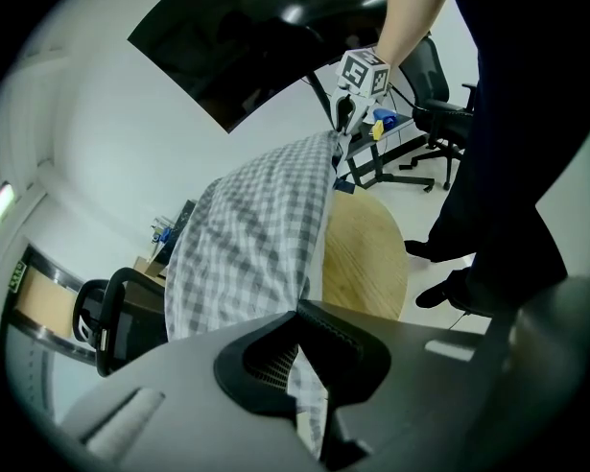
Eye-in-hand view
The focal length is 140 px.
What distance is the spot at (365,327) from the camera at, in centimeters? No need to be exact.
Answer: approx. 7 cm
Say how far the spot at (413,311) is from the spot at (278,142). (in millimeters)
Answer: approx. 1413 mm
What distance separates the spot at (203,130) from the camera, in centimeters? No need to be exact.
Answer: approx. 78 cm
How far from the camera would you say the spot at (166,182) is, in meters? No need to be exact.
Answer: approx. 1.00 m
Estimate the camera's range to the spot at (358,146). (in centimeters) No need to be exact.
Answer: approx. 60 cm
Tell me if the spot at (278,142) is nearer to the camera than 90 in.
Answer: yes
